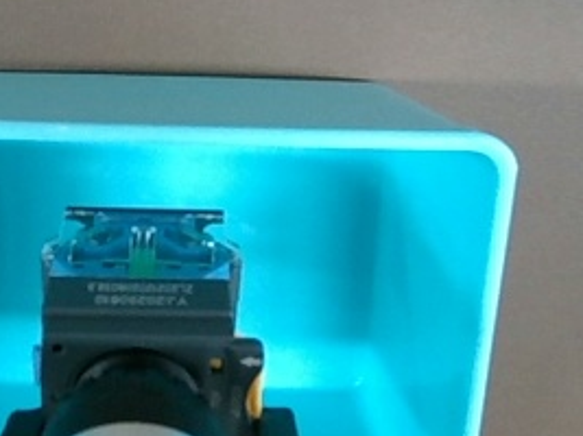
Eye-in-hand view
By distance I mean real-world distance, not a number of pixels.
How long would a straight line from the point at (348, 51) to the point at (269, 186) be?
around 42 mm
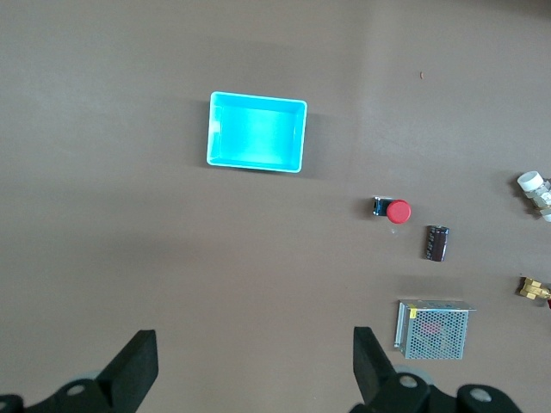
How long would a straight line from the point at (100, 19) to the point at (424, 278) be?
around 719 mm
